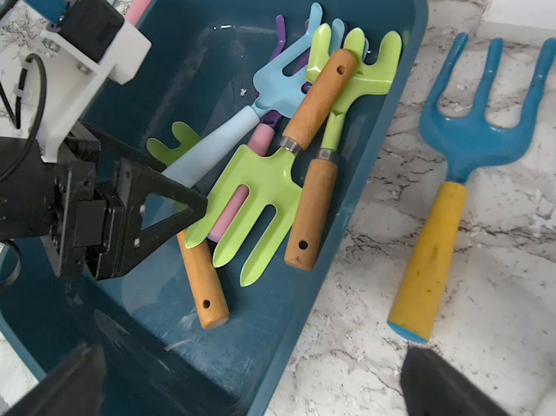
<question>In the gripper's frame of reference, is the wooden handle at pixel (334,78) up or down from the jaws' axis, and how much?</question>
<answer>4.4 cm up</answer>
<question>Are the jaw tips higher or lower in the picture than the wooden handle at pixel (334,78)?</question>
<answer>lower</answer>
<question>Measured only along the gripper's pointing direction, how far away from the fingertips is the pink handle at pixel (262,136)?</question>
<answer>18.7 cm</answer>
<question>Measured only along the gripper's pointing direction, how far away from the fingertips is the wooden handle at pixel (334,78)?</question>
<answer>19.5 cm</answer>
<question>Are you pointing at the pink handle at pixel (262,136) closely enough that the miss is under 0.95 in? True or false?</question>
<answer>true</answer>
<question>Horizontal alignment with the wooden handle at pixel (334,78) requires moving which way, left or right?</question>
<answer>right</answer>
